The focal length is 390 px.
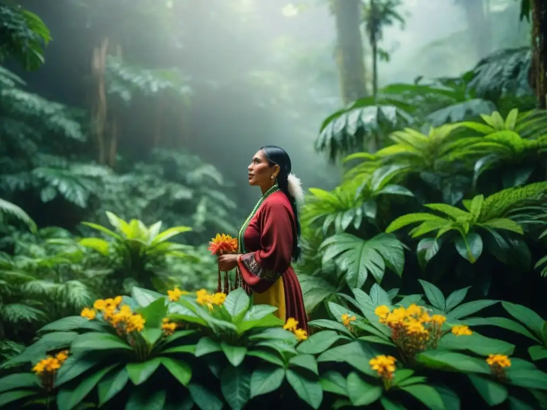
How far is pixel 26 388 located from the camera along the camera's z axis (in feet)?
4.47

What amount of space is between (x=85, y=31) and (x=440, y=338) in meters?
6.81

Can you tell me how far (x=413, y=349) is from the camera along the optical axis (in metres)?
1.35

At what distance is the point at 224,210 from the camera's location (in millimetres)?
6809

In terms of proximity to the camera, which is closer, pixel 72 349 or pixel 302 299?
pixel 72 349

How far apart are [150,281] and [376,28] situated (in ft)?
10.6

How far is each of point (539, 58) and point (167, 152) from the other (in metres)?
5.69

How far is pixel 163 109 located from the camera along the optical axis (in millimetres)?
7492

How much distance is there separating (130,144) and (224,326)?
20.9 feet

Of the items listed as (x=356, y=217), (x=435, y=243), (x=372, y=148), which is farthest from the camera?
(x=372, y=148)

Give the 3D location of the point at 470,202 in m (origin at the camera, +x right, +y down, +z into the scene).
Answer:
(1.19, -0.01, 2.37)

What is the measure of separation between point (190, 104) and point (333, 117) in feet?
17.3

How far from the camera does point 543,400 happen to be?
1.27m

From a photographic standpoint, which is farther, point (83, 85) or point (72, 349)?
point (83, 85)

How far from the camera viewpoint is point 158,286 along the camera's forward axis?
3.24 meters

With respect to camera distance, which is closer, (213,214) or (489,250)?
(489,250)

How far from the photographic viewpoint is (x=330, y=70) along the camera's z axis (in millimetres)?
11016

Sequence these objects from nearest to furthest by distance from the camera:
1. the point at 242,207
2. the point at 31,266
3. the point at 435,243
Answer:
the point at 435,243
the point at 31,266
the point at 242,207

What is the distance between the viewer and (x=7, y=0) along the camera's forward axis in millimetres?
3117

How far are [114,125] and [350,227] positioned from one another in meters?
5.07

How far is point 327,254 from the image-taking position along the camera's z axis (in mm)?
2387

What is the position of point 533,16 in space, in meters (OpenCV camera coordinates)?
(1.68, -1.22, 2.53)

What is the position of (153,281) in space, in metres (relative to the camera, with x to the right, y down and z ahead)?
(-1.00, 0.63, 3.26)
